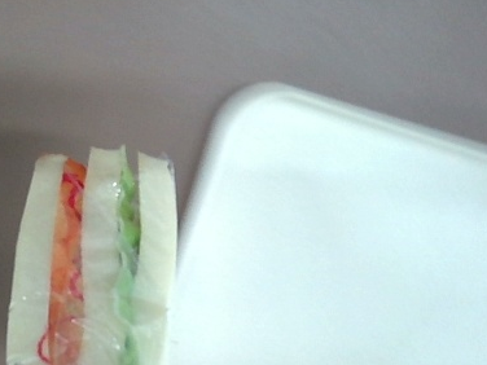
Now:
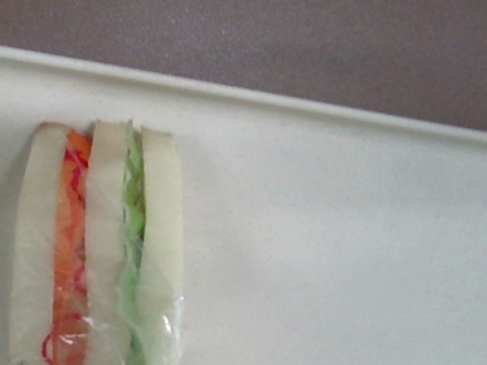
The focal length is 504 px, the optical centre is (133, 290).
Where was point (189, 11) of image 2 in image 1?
[386, 72]
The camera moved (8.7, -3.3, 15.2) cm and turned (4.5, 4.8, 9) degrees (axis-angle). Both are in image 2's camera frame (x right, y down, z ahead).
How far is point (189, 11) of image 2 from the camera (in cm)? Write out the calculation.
In image 1: (386, 72)
Lens distortion: small
Corrected for the turn = (386, 72) rotated by (-4.5, -4.8, -9) degrees = (297, 93)
Parallax in x = 297 - 189 = 108 px
Pixels from centre = 297 - 133 = 164 px
Depth = (focal length * move right - pixels from centre * move ahead) / parallax = (504 * 8.7 - 164 * 15.2) / 108 = (4384.8 - 2492.8) / 108 = 1892 / 108 = 17.5 cm
